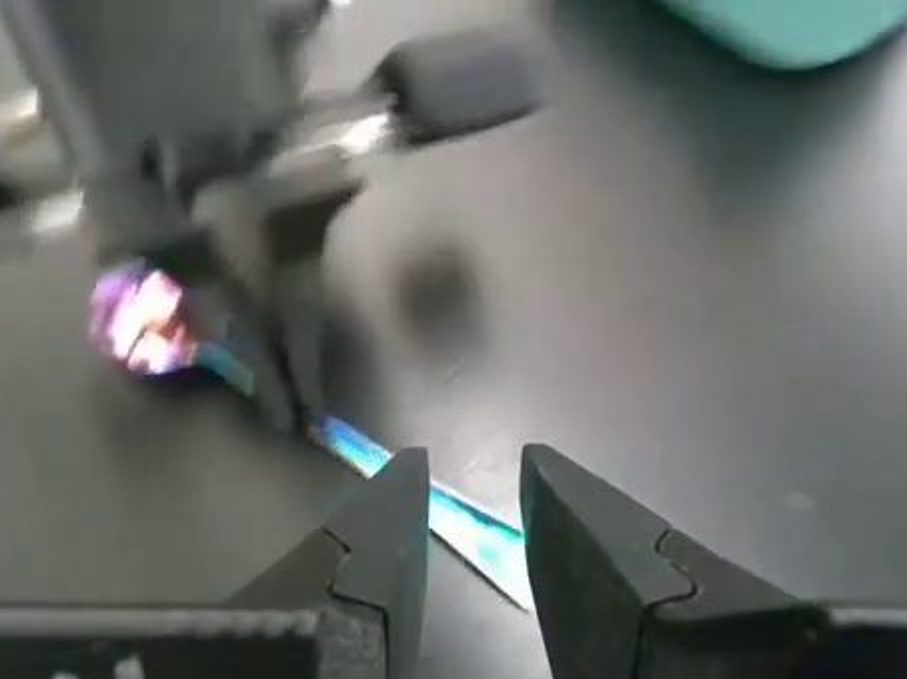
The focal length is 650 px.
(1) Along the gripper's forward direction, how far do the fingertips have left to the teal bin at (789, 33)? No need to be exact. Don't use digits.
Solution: twenty-two centimetres
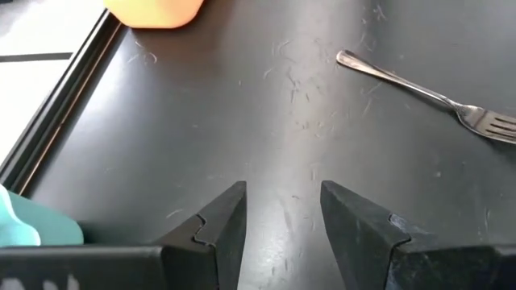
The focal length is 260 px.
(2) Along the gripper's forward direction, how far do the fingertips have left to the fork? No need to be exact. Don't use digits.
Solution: ten centimetres
